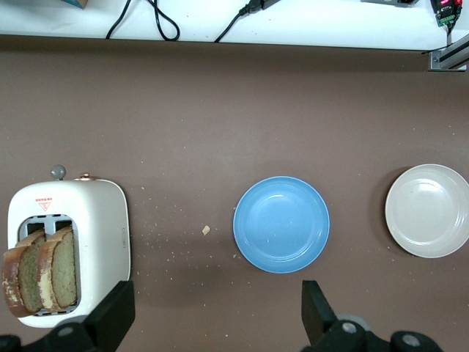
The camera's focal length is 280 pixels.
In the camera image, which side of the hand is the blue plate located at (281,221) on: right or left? right
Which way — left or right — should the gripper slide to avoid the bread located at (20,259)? right
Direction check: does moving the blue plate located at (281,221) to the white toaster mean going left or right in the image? left
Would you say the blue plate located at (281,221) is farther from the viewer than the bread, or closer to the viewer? farther
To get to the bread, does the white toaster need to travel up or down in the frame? down
